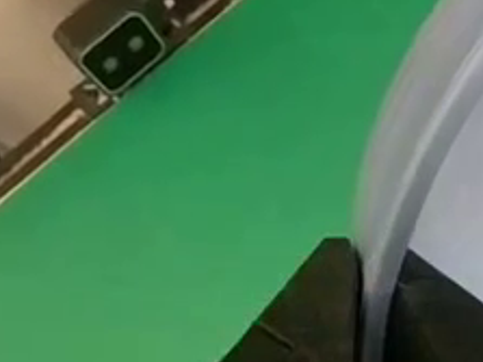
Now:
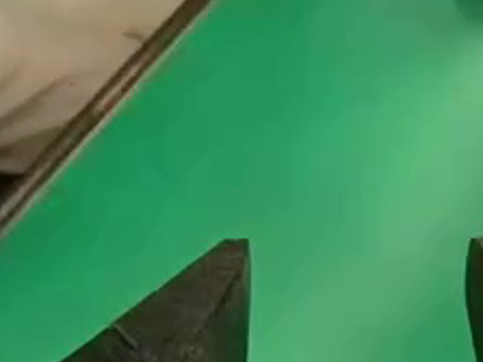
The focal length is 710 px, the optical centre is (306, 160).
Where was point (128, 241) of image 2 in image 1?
[329, 81]
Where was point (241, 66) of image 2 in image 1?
out of view
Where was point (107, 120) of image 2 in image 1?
out of view
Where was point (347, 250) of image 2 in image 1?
out of view
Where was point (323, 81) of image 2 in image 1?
out of view
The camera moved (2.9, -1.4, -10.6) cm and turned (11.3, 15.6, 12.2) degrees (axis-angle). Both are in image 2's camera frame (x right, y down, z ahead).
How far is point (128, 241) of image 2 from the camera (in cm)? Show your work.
Same point in image 1: (329, 81)
Lens distortion: small
With the camera's turn undone = (329, 81) rotated by (-11.3, -15.6, -12.2) degrees = (131, 239)
Shift in x = 131 - 128 = 3 px, too small to triangulate
Depth: about 49.8 cm
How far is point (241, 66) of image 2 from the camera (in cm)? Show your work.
Same point in image 1: out of view, so can't triangulate
Depth: about 57.6 cm
